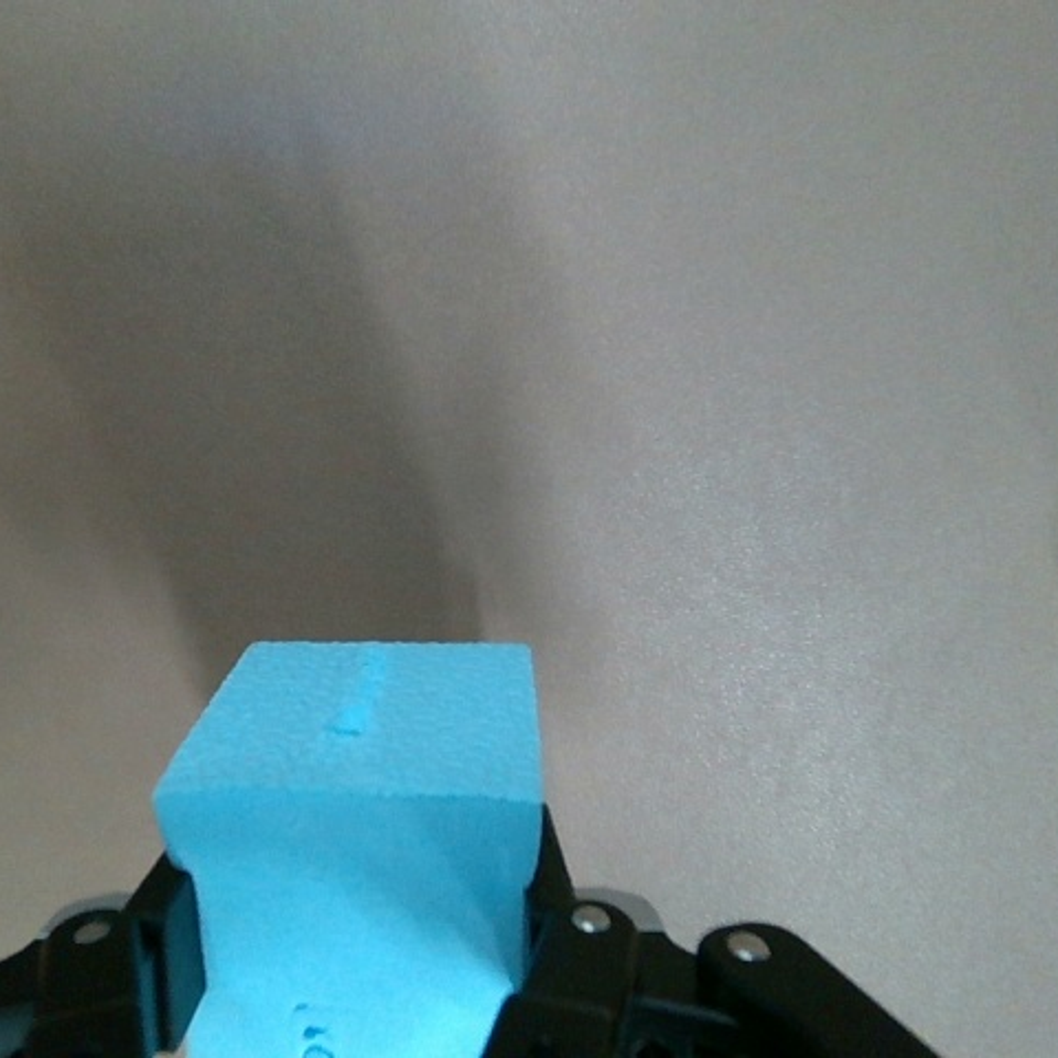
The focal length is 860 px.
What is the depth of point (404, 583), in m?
0.212
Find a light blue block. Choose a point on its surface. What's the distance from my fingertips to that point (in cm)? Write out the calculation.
Where the fingertips would meet: pixel (369, 843), depth ≈ 16.4 cm
Light blue block: pixel (349, 803), depth ≈ 12.3 cm
Forward = object depth − fingertip depth = 12.3 − 16.4 = -4.1 cm
Right of the fingertips ≈ 0.0 cm
Down from the fingertips ≈ -2.1 cm
Straight-line distance = √(forward² + right² + down²) = √((-4.1)² + 0.0² + (-2.1)²) = 4.6 cm
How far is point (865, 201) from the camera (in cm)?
18.6
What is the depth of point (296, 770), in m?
0.128
